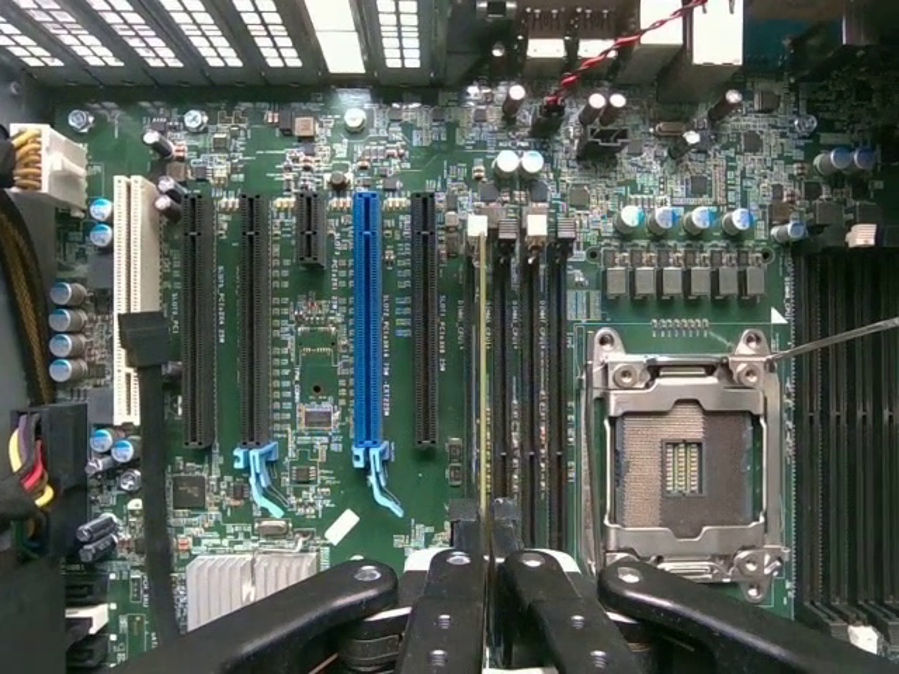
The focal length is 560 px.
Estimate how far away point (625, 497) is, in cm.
20.3
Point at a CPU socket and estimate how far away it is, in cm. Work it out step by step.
Location: (684, 459)
Opposite edges: (590, 465), (781, 465)
Span in the image = 781 - 590 = 191 px
Actual span: about 7.3 cm
Distance = focal length * actual span / span in the image = 560 * 7.3 / 191 = 21.4 cm
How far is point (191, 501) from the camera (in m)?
0.20
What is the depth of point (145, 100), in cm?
20.2
